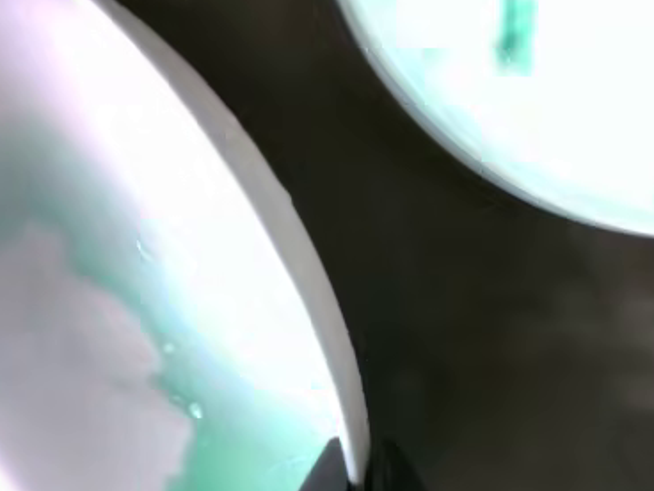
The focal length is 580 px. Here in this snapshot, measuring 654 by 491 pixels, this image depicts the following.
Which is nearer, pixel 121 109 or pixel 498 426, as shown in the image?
pixel 121 109

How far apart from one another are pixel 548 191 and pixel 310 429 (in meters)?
0.083

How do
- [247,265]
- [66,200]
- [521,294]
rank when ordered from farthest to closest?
[521,294] > [66,200] > [247,265]

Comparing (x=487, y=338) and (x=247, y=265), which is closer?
(x=247, y=265)

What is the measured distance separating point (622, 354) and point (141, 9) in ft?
0.570

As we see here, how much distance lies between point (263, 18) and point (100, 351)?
0.104 metres

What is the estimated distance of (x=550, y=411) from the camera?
0.154 m

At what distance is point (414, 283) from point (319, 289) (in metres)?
0.073

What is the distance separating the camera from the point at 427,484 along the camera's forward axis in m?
0.164

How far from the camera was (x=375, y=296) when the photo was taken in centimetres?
16.6

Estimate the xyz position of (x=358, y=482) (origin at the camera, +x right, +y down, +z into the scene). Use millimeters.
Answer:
(4, 33, 79)

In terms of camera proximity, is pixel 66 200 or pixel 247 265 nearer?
pixel 247 265

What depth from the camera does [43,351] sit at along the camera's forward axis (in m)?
0.150

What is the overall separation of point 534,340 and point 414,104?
73 millimetres

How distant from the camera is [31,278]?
0.480 ft

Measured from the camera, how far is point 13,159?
13.5 centimetres

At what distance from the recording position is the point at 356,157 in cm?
16.6

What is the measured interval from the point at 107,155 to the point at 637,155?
125mm

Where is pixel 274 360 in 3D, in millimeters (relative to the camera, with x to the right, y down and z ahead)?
(-10, 23, 114)

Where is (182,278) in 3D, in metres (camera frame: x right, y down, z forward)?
(-0.030, 0.007, 0.122)

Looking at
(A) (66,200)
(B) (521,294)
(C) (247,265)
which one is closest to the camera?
(C) (247,265)

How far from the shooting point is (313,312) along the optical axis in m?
0.092

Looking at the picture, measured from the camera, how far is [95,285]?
0.138 m
